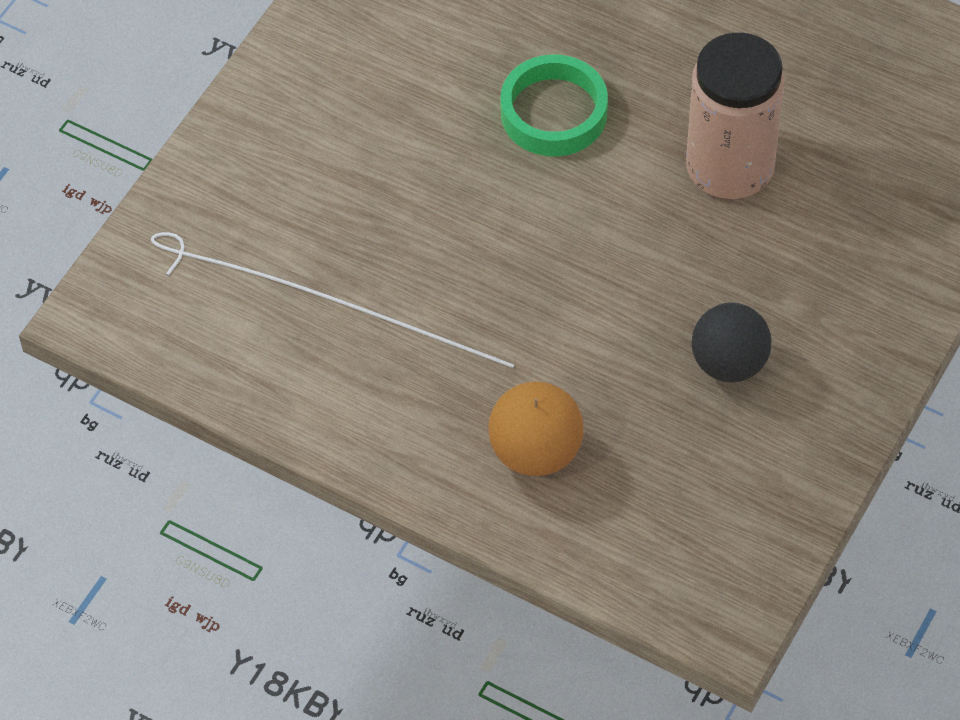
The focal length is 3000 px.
[request] distance from the ball seen at [731, 342] to the jar seen at [734, 115]? A rough figure will do.
[reply] Somewhere around 0.2 meters.
[request] At what distance from the camera does the ball seen at [731, 342] appear? A rough figure will do.
[reply] Approximately 2.5 meters.
[request] From where this photo was taken, how far away is the jar seen at [734, 115]? A rough figure will do.
[reply] Close to 2.5 meters.
[request] How much distance separates the camera from the point at [704, 435]? A rough figure will do.
[reply] Depth: 2.5 meters.
[request] Which is the far one, the point at [910, 460] or the point at [698, 186]?
[reply] The point at [910, 460] sits farther back.
[request] What's the 3D distance the point at [730, 101] to the point at [704, 435]? A rough figure will do.
[reply] Around 0.3 meters, point to point.
[request] Give the 3D distance separating the point at [823, 450] and the point at [579, 145]. A rough figure will do.
[reply] Looks like 0.4 meters.
[request] Say how far the point at [698, 186] is from the point at [910, 460]. A rough figure will do.
[reply] The distance is about 0.8 meters.
